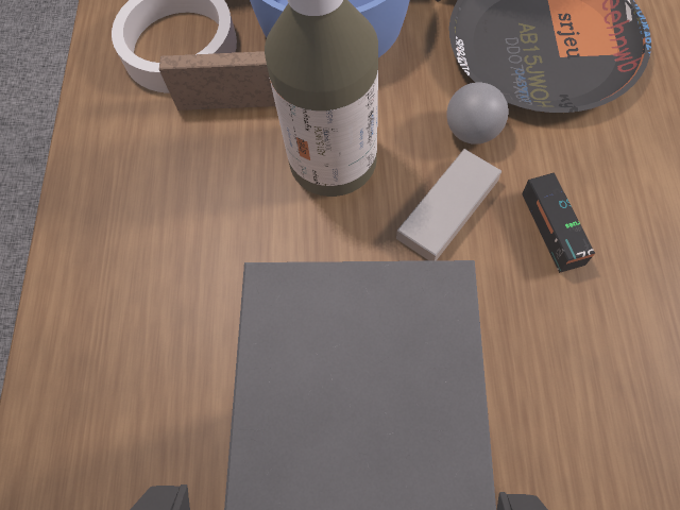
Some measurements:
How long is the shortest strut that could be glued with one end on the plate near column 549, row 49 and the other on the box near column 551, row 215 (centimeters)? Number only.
5.4
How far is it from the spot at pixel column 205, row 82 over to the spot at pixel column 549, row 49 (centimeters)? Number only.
26.7
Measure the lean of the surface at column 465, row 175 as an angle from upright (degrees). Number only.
90
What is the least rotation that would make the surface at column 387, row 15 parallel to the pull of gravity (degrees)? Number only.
4
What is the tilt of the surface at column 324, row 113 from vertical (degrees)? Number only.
1
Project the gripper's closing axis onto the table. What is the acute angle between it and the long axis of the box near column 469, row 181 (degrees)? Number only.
53
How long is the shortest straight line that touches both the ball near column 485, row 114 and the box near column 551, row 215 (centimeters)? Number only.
4.1
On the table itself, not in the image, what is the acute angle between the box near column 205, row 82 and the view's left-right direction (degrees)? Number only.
1
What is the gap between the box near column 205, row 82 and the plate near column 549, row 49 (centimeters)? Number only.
11.9
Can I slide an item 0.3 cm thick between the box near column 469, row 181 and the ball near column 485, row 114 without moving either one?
yes
